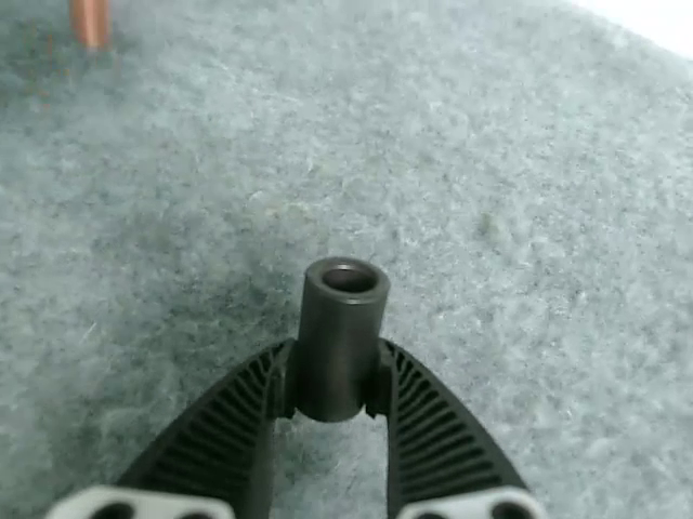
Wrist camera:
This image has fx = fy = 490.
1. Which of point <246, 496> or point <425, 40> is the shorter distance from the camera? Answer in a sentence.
Out of point <246, 496> and point <425, 40>, closest to the camera is point <246, 496>.
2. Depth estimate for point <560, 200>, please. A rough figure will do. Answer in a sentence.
From where the picture was taken, point <560, 200> is about 247 millimetres away.
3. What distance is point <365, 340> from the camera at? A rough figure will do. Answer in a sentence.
The camera is separated from point <365, 340> by 112 millimetres.
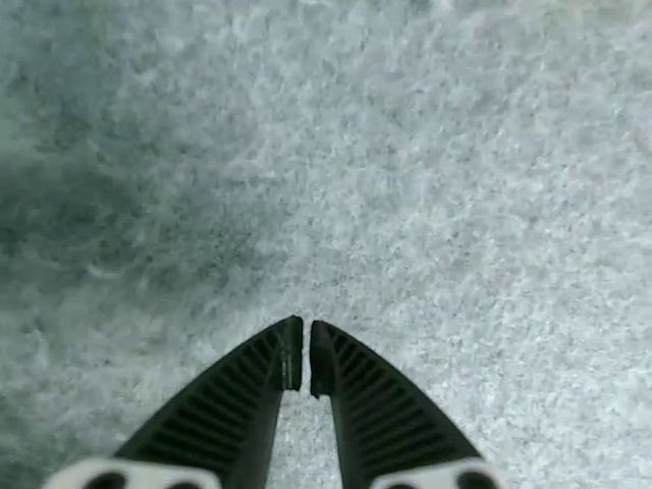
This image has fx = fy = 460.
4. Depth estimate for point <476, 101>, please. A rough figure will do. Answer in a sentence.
From where the picture was taken, point <476, 101> is about 152 millimetres away.
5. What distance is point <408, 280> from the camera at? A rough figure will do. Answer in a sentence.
The camera is separated from point <408, 280> by 159 millimetres.
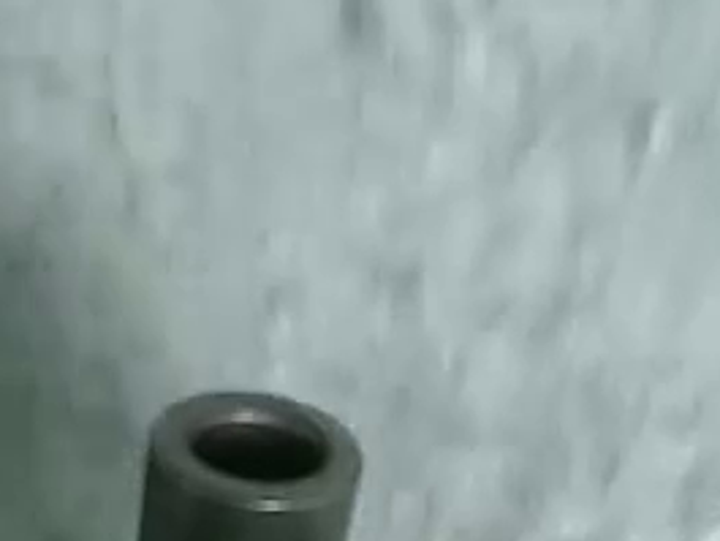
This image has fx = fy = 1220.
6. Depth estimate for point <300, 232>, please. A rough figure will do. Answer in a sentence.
From where the picture was taken, point <300, 232> is about 194 millimetres away.
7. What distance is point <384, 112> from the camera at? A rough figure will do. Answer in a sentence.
The camera is separated from point <384, 112> by 201 millimetres.
